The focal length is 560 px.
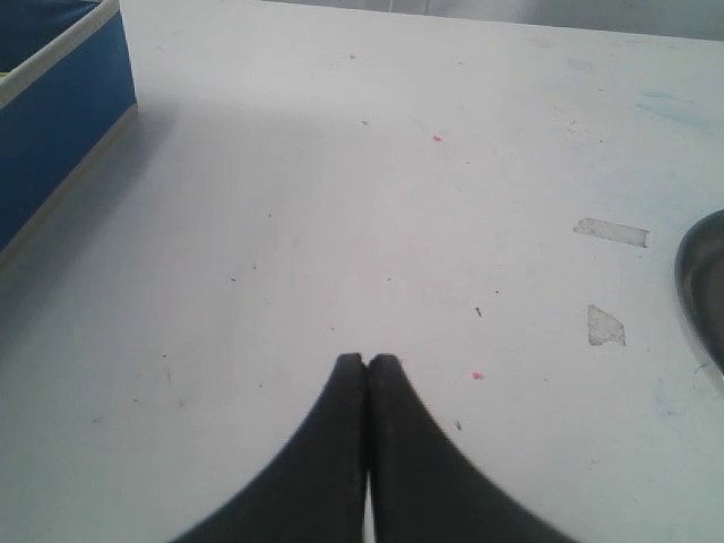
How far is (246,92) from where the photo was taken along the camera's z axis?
1.586ft

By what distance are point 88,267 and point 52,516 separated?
0.453 ft

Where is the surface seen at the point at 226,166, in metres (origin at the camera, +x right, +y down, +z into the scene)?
(-0.096, -0.057, 0.400)

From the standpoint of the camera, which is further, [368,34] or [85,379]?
[368,34]

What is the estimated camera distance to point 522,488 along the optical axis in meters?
0.242

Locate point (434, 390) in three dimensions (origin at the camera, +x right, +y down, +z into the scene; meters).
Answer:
(0.037, 0.071, 0.275)

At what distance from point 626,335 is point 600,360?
0.028 meters

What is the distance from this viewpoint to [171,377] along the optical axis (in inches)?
10.48

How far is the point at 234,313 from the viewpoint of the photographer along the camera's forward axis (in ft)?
0.978

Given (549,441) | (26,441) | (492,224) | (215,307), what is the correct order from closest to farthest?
(26,441)
(549,441)
(215,307)
(492,224)

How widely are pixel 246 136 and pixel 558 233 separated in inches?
9.49

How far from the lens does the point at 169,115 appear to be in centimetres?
44.3

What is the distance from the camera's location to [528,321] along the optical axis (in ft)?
1.034

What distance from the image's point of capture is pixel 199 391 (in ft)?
0.858

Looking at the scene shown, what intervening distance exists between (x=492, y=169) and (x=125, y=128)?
11.10 inches

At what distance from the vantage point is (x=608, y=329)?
31.7cm

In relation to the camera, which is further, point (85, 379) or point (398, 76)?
point (398, 76)

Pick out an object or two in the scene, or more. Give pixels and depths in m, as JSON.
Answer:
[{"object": "blue box", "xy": [45, 113], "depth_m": 0.329}]
